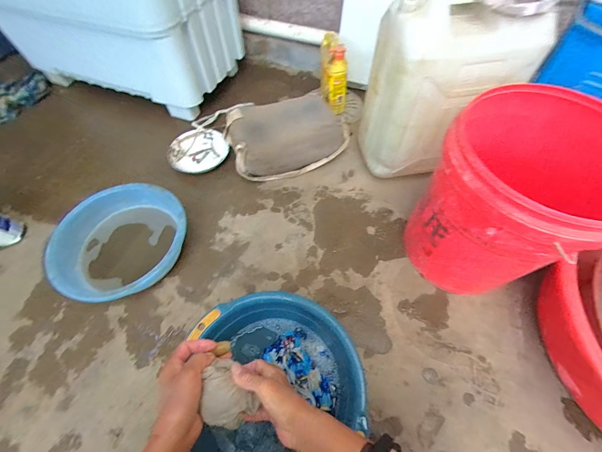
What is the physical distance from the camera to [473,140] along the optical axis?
0.600m

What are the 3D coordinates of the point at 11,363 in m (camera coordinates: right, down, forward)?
(-0.676, 0.322, 0.659)

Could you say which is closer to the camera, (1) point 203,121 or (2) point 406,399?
(2) point 406,399

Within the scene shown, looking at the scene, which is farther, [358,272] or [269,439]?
[358,272]

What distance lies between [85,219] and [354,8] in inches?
42.58

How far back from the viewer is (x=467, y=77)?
60.2cm

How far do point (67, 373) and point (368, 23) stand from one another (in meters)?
1.357

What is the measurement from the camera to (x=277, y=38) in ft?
3.773

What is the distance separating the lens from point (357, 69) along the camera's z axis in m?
1.107

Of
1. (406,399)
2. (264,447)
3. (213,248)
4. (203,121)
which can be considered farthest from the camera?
(203,121)

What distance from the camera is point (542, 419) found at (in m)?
0.566

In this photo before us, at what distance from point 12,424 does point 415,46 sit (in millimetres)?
1149

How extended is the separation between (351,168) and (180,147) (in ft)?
1.887

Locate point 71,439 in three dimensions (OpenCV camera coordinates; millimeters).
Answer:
(-462, 430, 569)

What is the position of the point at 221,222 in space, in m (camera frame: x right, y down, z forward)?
(-0.230, -0.010, 0.817)

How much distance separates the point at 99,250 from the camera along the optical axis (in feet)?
2.465

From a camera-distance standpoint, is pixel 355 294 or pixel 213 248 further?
pixel 213 248

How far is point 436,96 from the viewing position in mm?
621

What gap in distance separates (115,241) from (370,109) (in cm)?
76.6

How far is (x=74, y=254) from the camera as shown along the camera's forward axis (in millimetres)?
726

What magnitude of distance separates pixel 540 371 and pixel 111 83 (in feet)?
4.944

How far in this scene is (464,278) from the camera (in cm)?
61.6

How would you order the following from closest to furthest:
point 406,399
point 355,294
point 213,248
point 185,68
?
1. point 406,399
2. point 355,294
3. point 213,248
4. point 185,68
